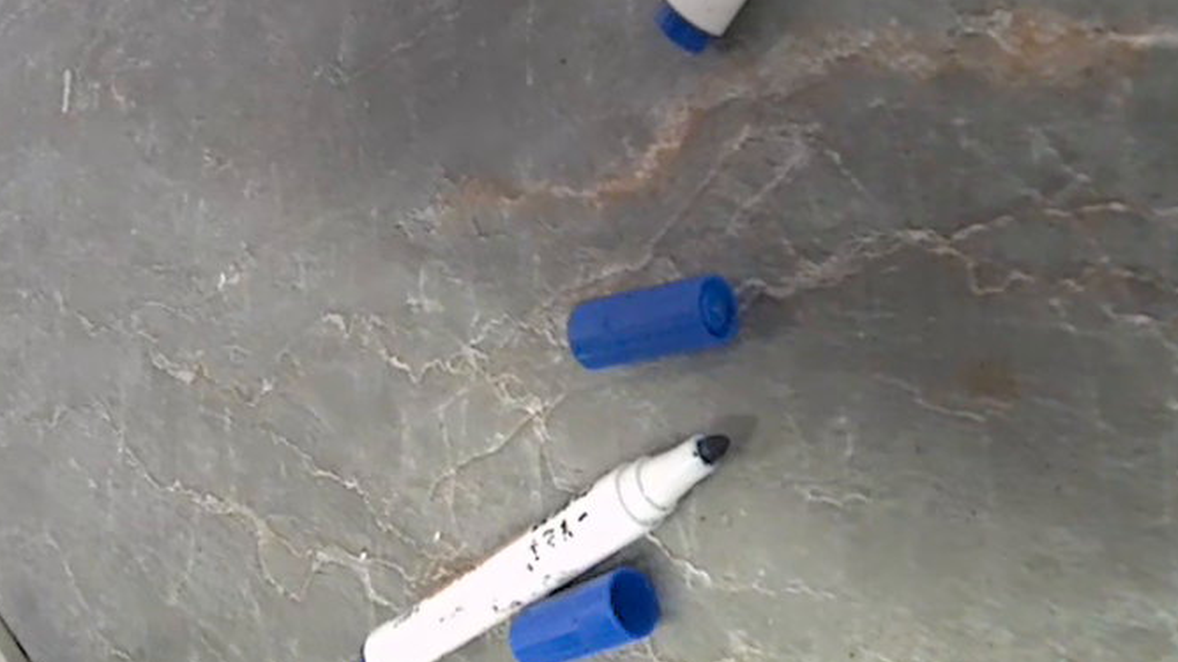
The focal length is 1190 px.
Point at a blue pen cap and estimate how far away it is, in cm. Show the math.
Pixel: (666, 320)
Edges: (567, 338), (737, 306)
Size in the image = √((737 - 567)² + (338 - 306)²) = 173 px
Actual size ≈ 3.6 cm
Depth = focal length · actual size / size in the image = 1190 · 3.6 / 173 = 24.8 cm
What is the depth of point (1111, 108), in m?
0.177
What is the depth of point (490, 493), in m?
0.283
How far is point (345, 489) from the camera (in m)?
0.331
